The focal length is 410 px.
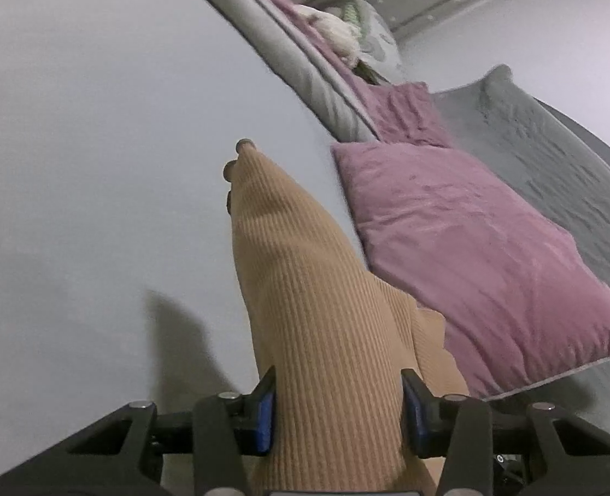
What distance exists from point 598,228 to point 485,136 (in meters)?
0.518

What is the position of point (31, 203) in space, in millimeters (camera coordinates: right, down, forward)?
(-167, -31, 207)

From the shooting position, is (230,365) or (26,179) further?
(230,365)

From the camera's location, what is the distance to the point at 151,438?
8.2 centimetres

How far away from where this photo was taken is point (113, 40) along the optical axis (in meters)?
0.366

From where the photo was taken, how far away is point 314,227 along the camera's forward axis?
0.572 ft

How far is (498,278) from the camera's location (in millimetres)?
526

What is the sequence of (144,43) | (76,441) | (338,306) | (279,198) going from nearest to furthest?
(76,441) < (338,306) < (279,198) < (144,43)

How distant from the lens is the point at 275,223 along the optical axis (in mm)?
179

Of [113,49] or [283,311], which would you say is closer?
[283,311]

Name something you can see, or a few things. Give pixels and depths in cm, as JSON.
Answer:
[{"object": "tan ribbed knit garment", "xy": [322, 341], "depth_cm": 12.7}, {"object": "mauve velvet cushion", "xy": [476, 254], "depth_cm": 56.4}, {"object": "pale bed sheet", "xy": [38, 150], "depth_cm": 22.7}]

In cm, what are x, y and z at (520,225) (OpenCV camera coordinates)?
(35.0, -4.3, 60.2)

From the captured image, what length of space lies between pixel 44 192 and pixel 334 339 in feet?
0.684

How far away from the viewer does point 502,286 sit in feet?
1.693

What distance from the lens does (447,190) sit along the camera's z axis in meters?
0.682

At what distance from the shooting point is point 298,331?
13.2 cm

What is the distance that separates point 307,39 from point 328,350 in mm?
894

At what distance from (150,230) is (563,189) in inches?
38.73
